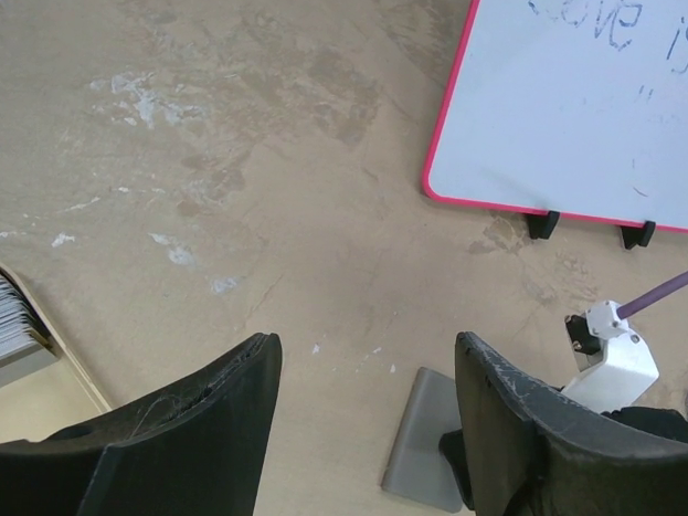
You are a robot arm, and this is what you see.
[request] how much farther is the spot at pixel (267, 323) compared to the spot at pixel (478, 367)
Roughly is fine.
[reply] Approximately 262 mm.
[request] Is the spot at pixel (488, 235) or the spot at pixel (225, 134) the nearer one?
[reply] The spot at pixel (225, 134).
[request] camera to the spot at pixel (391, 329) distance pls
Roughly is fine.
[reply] Approximately 409 mm.
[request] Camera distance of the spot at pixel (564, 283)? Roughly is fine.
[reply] Approximately 500 mm.
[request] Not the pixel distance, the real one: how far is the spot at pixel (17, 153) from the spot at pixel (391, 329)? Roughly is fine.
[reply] Approximately 297 mm.
